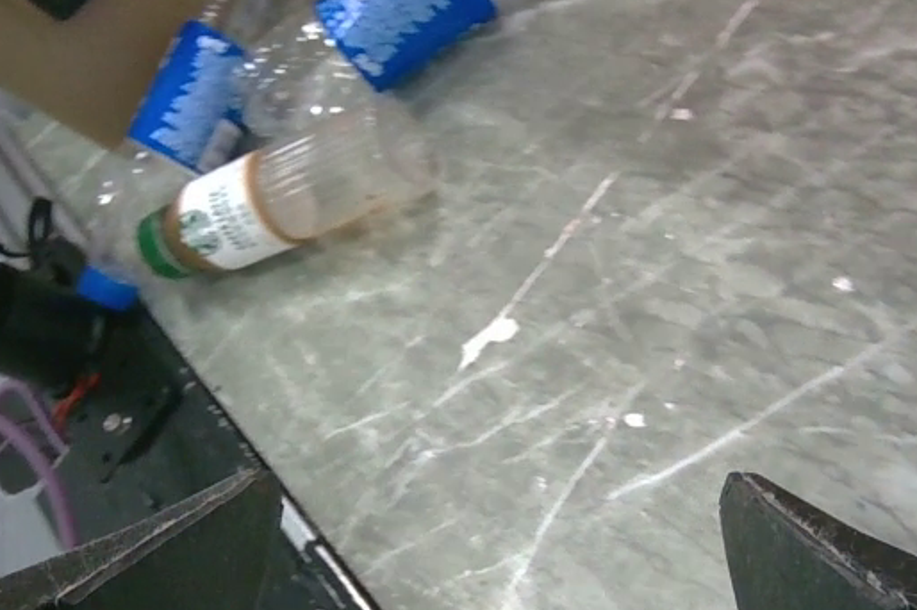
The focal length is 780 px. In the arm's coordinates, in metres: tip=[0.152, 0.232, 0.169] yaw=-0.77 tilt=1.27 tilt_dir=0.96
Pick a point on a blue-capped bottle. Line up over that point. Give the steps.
Blue-capped bottle: at (361, 41)
Going straight down, the gripper lands at: (713, 581)
Error right in the picture ≈ -0.141 m
Error up in the picture ≈ 0.266 m
Picture right, in the arm's axes = (cos(yaw), sin(yaw)) = (cos(-0.77), sin(-0.77)) = (0.718, -0.696)
Picture up, in the arm's axes = (-sin(yaw), cos(yaw)) = (0.696, 0.718)
Move = error right × picture right + error up × picture up = -0.141 × (0.718, -0.696) + 0.266 × (0.696, 0.718) = (0.084, 0.289) m
Target = tip + move = (0.152, 0.232) + (0.084, 0.289) = (0.236, 0.521) m
Distance to move = √(0.084² + 0.289²) = 0.301 m
Lined up to begin with (within 0.02 m)? 0.301 ≥ 0.02, so no
